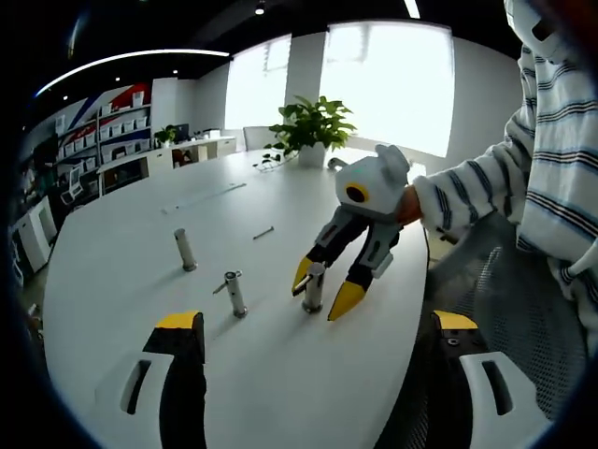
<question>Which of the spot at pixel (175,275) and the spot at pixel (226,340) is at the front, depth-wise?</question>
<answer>spot at pixel (226,340)</answer>
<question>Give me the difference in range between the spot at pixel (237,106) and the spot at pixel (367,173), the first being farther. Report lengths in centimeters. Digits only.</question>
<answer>308.7</answer>
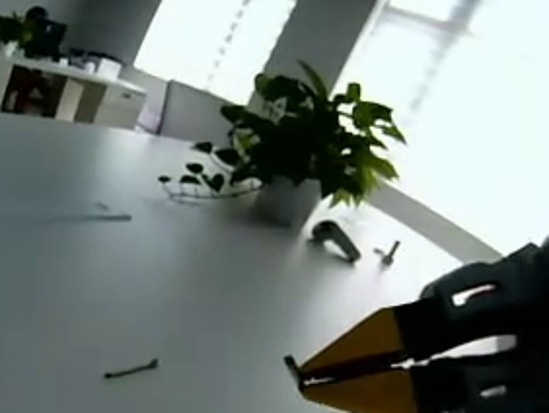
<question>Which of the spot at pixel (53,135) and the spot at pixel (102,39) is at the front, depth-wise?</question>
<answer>spot at pixel (53,135)</answer>
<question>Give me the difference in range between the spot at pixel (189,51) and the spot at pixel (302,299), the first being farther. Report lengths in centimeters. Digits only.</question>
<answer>310.6</answer>
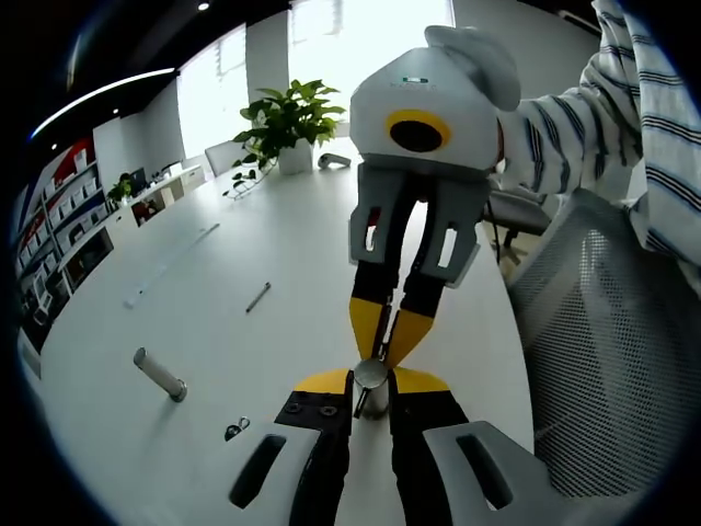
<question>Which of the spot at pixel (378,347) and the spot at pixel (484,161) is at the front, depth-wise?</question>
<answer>spot at pixel (484,161)</answer>
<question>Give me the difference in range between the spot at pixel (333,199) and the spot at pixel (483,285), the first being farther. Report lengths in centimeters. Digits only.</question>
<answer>24.6</answer>
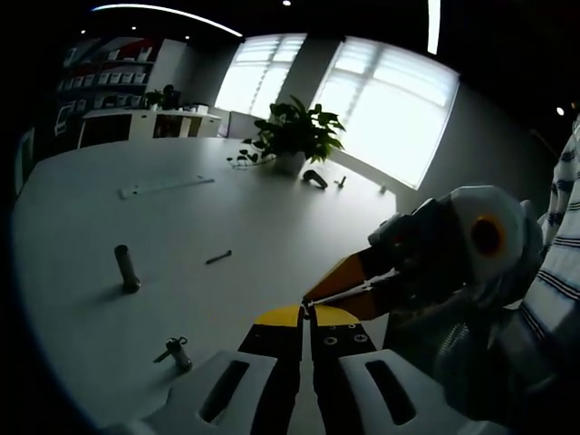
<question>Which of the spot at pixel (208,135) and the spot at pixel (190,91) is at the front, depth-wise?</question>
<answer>spot at pixel (208,135)</answer>
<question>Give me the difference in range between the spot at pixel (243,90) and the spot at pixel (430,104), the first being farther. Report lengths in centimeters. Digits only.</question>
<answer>123.3</answer>
